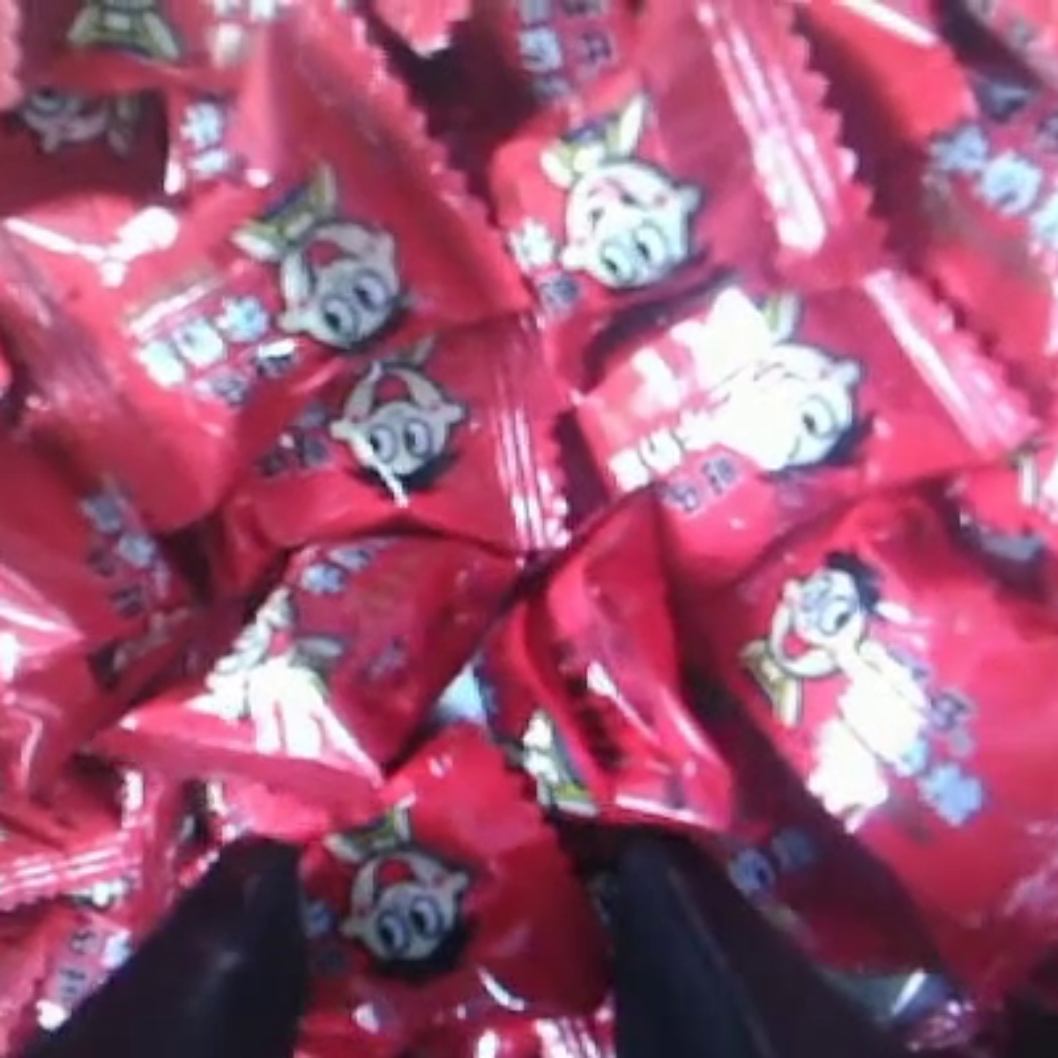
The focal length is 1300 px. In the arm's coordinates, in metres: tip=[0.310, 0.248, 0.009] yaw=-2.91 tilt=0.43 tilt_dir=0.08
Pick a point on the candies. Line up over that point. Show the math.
Candies: pixel (686, 398)
Where the gripper would land: (462, 924)
Gap right in the image ≈ 0.014 m
Gap up in the image ≈ 0.048 m
Image right, in the arm's axes = (cos(yaw), sin(yaw)) = (cos(-2.91), sin(-2.91)) = (-0.973, -0.230)
Image up, in the arm's axes = (-sin(yaw), cos(yaw)) = (0.230, -0.973)
Move = gap right × image right + gap up × image up = 0.014 × (-0.973, -0.230) + 0.048 × (0.230, -0.973) = (-0.003, -0.050) m
New position = tip + move = (0.310, 0.248) + (-0.003, -0.050) = (0.307, 0.198) m
Distance to move = √((-0.003)² + (-0.050)²) = 0.050 m
Lined up before the move (within 0.02 m)? 0.050 ≥ 0.02, so no
